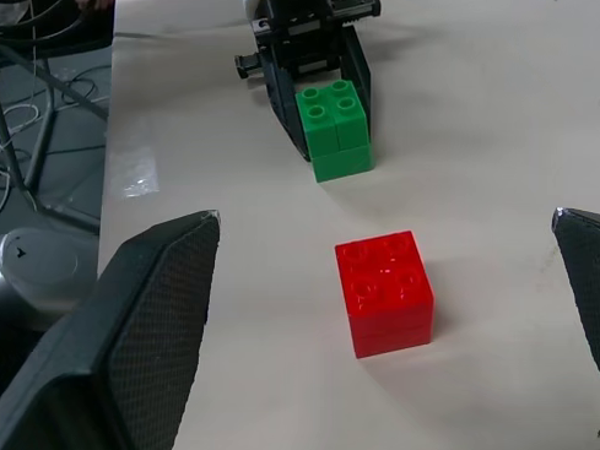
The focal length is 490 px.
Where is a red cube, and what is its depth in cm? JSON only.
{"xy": [384, 292], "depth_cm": 16.1}
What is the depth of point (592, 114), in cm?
26.5
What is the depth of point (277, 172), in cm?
26.0
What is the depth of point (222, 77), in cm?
32.3
